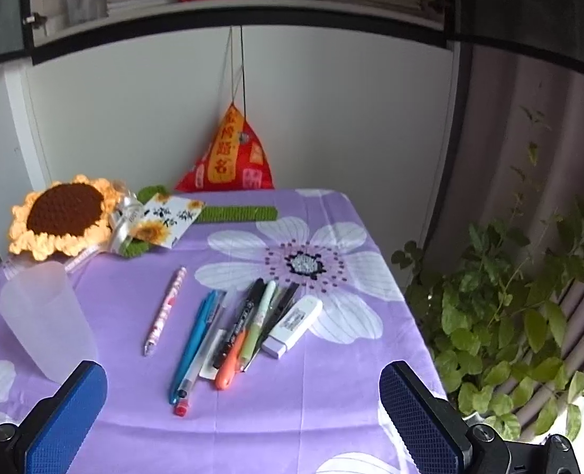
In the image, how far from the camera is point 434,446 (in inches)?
2.74

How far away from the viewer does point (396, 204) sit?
87.6 centimetres

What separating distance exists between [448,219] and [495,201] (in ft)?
0.713

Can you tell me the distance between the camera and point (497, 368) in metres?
0.473

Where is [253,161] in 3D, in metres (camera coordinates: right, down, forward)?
(-0.070, -0.144, 0.602)

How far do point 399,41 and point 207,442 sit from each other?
81.6cm

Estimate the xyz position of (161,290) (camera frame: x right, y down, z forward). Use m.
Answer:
(-0.149, 0.060, 0.350)

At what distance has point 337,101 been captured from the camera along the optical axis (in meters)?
0.701

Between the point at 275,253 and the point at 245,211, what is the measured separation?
0.095 m

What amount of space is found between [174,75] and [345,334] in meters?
0.613

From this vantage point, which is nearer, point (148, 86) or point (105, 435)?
point (105, 435)

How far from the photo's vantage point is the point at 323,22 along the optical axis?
1.993ft

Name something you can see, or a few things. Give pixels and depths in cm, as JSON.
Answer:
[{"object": "leafy plant", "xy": [504, 308], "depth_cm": 49.5}, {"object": "pink patterned pen", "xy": [165, 311], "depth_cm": 31.4}, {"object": "blue pen", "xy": [193, 343], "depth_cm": 28.3}, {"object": "white correction tape", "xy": [292, 321], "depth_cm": 30.4}]

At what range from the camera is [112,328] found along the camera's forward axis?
11.58 inches

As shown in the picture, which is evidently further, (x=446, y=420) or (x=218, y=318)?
(x=218, y=318)

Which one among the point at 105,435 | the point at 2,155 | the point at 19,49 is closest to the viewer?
the point at 105,435

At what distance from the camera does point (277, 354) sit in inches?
11.02

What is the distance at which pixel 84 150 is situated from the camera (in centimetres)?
65.0
